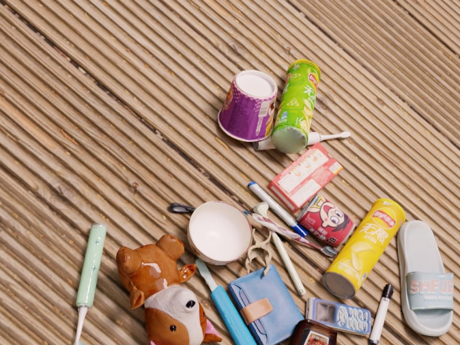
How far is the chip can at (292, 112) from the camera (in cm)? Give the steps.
Edges: (309, 60), (285, 153)
True size across the view ≈ 19.0 cm
Size in the image = sqrt((309 - 285)^2 + (153 - 60)^2) = 96 px
Focal length ≈ 630 px
Depth = focal length * true size / size in the image = 630 * 19.0 / 96 = 124.7 cm
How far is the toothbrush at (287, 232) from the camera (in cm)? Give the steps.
Edges: (248, 215), (337, 254)
True size across the view ≈ 17.9 cm
Size in the image = sqrt((337 - 248)^2 + (254 - 215)^2) = 97 px
Depth = focal length * true size / size in the image = 630 * 17.9 / 97 = 116.3 cm
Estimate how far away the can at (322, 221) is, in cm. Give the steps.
Edges: (305, 204), (347, 239)
True size across the view ≈ 10.3 cm
Size in the image = sqrt((347 - 305)^2 + (239 - 204)^2) = 55 px
Depth = focal length * true size / size in the image = 630 * 10.3 / 55 = 118.0 cm
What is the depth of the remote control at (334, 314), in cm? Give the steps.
Edges: (305, 309), (371, 324)
True size across the view ≈ 12.2 cm
Size in the image = sqrt((371 - 305)^2 + (324 - 309)^2) = 68 px
Depth = focal length * true size / size in the image = 630 * 12.2 / 68 = 113.0 cm
